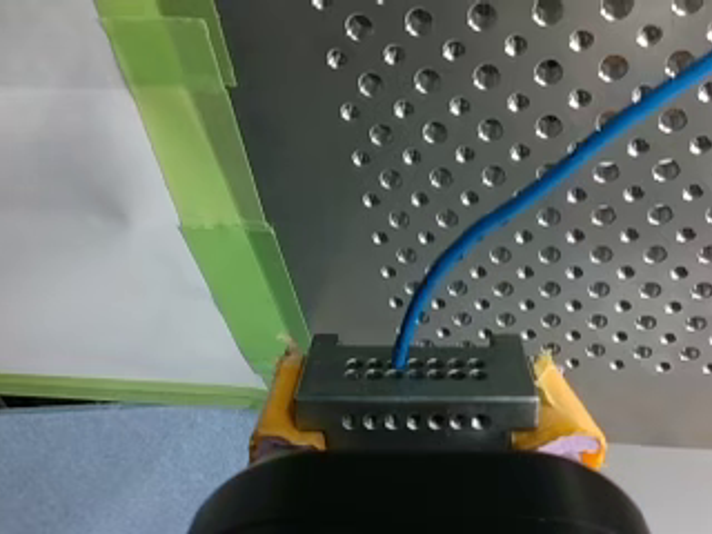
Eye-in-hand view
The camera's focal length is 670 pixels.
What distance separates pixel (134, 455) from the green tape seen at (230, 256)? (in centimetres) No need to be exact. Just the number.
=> 23
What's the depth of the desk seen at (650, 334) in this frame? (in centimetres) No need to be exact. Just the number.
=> 29
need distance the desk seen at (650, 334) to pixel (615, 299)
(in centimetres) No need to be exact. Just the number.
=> 3
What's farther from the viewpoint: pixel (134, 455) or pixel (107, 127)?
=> pixel (134, 455)
